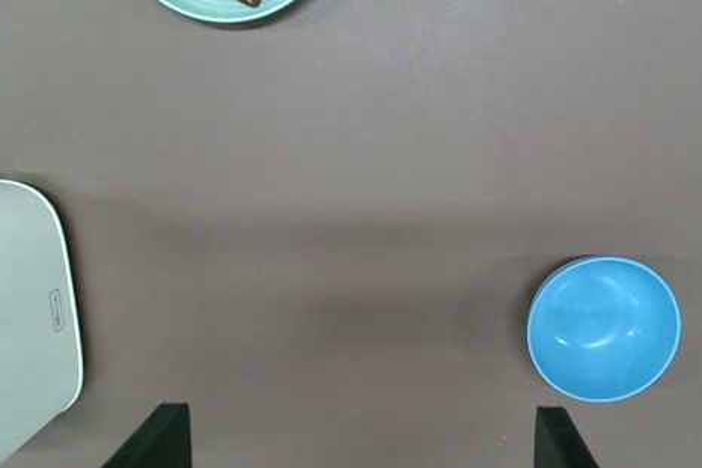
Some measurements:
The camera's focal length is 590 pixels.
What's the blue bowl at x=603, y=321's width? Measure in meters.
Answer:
I'd estimate 0.132 m.
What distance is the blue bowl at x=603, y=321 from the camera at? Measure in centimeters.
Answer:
Roughly 55.2 cm from the viewpoint.
